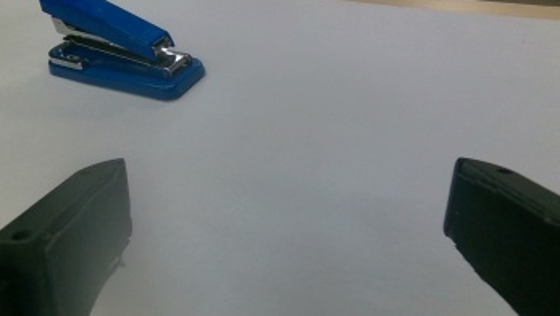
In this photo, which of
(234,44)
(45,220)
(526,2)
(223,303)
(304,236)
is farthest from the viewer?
(526,2)

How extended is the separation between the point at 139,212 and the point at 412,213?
5.39 inches

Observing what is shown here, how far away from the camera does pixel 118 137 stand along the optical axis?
220 millimetres

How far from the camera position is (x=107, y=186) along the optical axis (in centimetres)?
7.7

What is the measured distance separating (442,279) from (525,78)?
18.7cm

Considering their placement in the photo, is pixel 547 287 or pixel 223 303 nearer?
pixel 547 287

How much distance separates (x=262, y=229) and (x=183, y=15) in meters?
0.286

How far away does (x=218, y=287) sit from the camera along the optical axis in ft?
0.489

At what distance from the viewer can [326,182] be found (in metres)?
0.191

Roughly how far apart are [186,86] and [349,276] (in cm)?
17.6

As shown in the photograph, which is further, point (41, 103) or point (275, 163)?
point (41, 103)

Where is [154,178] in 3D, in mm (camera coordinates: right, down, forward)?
(-71, 11, 194)

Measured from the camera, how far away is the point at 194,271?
154mm

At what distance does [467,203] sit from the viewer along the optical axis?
88mm

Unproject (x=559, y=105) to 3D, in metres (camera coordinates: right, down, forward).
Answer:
(0.179, -0.034, 0.236)

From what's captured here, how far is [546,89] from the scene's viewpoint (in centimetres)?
25.0

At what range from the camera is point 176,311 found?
0.142 metres

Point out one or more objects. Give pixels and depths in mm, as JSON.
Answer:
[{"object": "stapler", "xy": [120, 44], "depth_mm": 248}]
